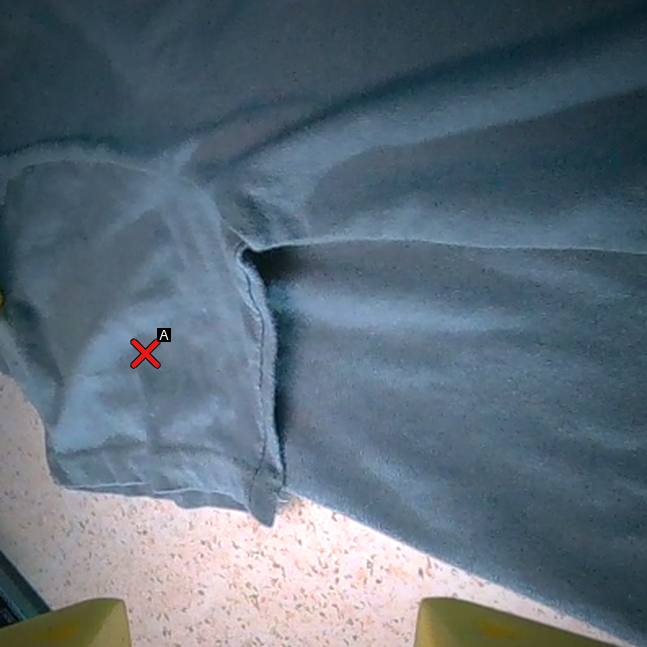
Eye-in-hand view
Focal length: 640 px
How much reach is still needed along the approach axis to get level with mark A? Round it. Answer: Estimated 8 inches.
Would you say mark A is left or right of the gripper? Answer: My answer: left.
